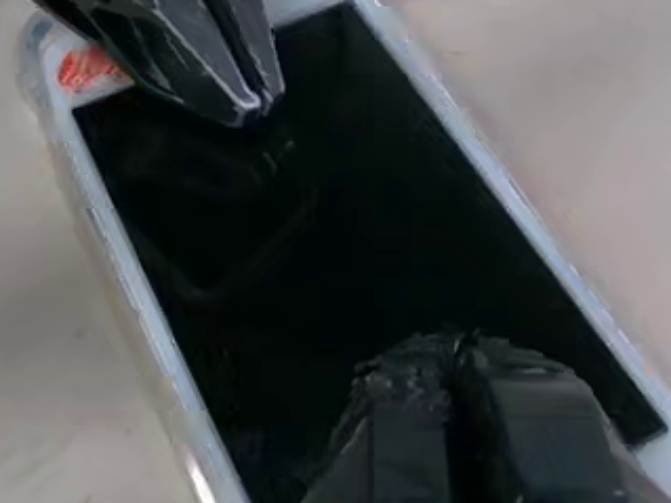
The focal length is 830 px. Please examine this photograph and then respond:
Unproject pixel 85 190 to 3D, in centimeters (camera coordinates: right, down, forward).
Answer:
(-3.5, -0.8, 11.7)

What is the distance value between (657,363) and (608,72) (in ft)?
0.152

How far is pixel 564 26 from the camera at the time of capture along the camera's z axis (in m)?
0.131

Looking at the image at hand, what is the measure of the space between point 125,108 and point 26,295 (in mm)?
30

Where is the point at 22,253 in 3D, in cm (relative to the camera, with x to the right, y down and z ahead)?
(-4.3, 0.0, 11.6)

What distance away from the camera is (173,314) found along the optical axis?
0.353 ft

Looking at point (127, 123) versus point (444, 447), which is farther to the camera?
point (127, 123)

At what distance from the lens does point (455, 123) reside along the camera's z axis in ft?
0.402

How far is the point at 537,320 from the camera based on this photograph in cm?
10.8

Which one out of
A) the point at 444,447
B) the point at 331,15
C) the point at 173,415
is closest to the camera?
the point at 444,447

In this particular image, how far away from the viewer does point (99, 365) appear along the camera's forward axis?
0.109 m

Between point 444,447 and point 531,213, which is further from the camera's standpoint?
point 531,213

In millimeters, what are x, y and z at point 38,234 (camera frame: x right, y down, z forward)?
(-41, -2, 117)

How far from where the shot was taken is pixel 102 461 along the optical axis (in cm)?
10.4

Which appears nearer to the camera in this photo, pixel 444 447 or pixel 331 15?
pixel 444 447

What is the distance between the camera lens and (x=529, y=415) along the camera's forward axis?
7.1 centimetres

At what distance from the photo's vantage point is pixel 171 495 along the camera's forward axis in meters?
0.101

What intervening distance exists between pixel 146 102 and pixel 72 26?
0.016 metres

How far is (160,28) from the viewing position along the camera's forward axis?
0.365 ft

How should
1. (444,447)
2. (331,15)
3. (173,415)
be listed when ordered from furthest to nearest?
(331,15), (173,415), (444,447)
